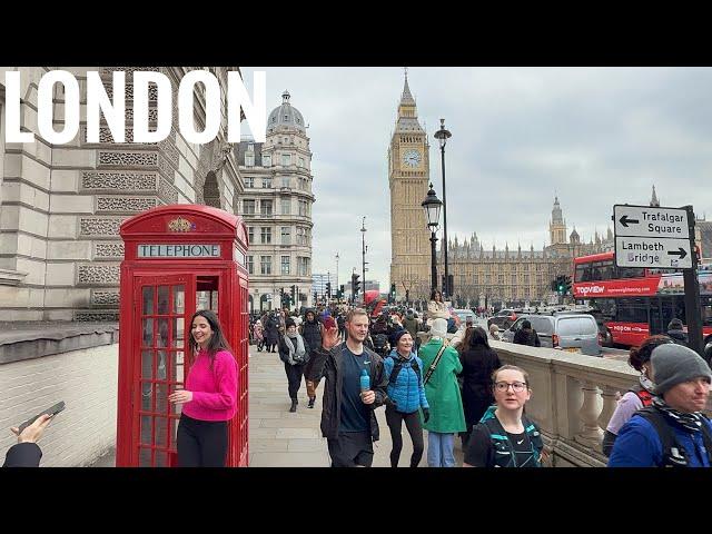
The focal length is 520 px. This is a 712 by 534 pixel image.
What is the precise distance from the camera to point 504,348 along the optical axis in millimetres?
7727

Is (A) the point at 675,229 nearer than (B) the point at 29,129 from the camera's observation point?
Yes

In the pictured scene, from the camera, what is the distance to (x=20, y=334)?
4871 millimetres

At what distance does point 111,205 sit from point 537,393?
6704mm

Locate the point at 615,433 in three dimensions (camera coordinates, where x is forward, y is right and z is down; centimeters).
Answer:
(374, 188, 120)

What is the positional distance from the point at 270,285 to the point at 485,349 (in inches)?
2397

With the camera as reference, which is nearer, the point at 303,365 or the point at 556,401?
the point at 556,401

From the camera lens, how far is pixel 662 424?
7.16 ft

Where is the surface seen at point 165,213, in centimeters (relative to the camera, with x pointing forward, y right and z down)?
(484, -178, -50)

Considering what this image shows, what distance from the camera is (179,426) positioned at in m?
3.91

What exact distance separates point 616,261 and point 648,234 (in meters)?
0.38

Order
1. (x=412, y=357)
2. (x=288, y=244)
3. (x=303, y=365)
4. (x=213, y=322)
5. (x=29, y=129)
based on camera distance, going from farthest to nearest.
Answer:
(x=288, y=244), (x=303, y=365), (x=29, y=129), (x=412, y=357), (x=213, y=322)

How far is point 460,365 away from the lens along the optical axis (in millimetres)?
5879

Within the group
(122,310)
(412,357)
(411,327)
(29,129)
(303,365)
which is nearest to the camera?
(122,310)

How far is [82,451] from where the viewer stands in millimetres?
5820

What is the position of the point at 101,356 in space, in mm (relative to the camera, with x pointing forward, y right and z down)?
(6445, -3164, 1115)

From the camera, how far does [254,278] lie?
65.6 metres

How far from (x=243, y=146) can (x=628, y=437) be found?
70.8 metres

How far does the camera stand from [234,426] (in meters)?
4.88

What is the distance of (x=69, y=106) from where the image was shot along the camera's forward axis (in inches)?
313

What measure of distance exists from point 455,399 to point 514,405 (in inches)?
119

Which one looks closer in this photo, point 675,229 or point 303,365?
point 675,229

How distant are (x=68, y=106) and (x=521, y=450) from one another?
8152 mm
